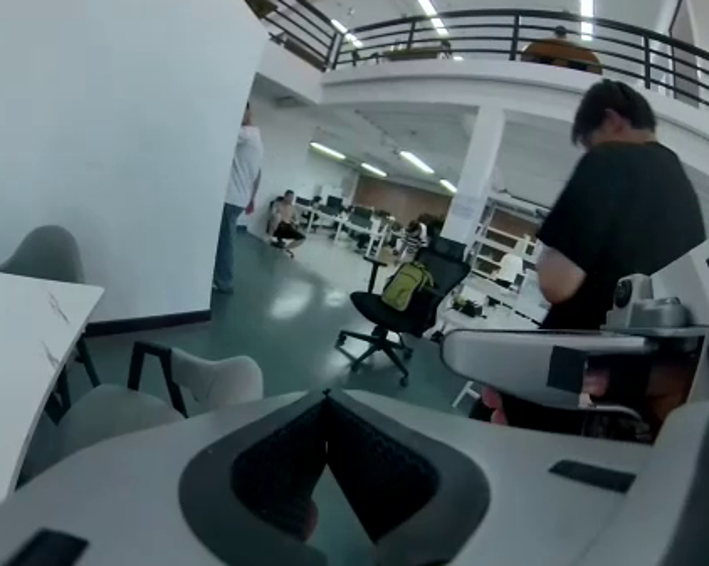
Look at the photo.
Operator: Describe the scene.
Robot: This is a bright, open office with white walls, a shiny green floor and an upper level behind a dark railing. A person in a black top stands on the right, while others stand or sit farther back near rows of desks. A green and black backpack rests on an office chair in the middle, and a gripper fills the bottom of the view.
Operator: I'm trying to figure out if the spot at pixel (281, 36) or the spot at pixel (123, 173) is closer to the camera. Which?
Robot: spot at pixel (123, 173)
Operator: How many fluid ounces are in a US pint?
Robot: There are 16 US fluid ounces in a US pint.
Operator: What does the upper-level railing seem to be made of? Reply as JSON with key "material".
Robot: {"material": "metal"}
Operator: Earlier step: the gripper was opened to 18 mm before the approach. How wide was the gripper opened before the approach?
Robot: The gripper was opened to 18 mm before the approach.
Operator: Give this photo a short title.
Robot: Gripper's view of an open office
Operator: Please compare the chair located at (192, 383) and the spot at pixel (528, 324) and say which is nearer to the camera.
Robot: chair located at (192, 383)
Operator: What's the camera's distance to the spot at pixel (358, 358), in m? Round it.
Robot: 1.8
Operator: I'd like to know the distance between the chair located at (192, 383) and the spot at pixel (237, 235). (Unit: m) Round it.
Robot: 4.0
